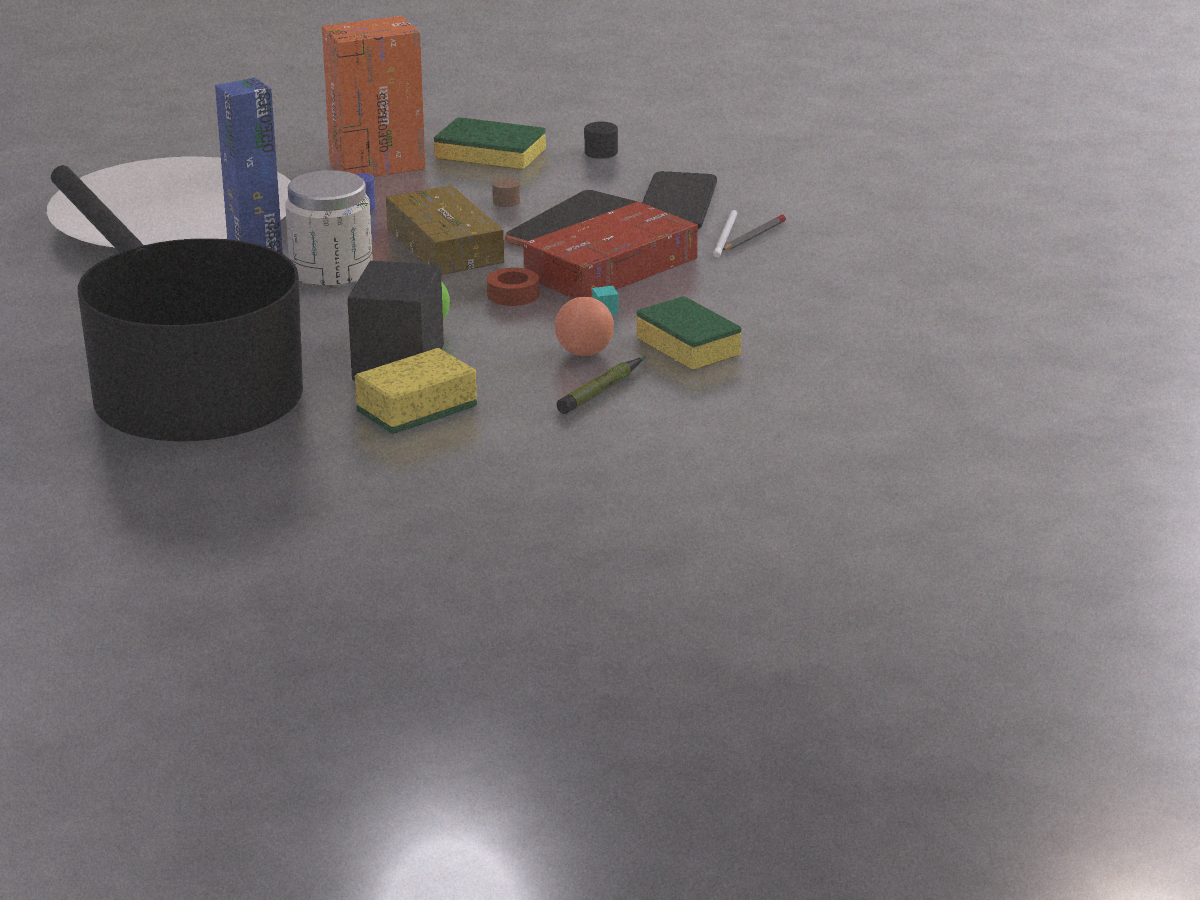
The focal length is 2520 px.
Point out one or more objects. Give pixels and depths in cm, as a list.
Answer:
- cylinder (506, 192): 275.3 cm
- pencil (755, 232): 267.8 cm

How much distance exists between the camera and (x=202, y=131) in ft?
9.767

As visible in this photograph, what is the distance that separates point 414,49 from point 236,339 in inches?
26.27

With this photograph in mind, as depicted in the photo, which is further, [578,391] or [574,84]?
[574,84]

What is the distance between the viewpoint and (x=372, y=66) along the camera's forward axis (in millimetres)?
2785

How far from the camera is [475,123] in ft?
9.580

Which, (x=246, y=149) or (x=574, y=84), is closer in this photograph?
(x=246, y=149)

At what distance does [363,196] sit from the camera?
2.553 meters

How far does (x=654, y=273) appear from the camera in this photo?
2.593m

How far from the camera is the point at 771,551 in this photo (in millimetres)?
2087

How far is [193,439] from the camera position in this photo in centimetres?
226.9

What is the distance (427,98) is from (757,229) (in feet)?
1.898

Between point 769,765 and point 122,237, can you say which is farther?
point 122,237

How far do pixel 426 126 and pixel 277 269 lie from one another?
666mm

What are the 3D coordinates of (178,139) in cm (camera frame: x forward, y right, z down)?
(295.4, -49.4, -36.4)

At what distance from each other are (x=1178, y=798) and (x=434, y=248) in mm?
1091

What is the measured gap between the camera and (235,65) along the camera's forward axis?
318.8 centimetres

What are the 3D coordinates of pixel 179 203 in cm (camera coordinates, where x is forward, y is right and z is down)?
(276.5, -46.1, -27.0)
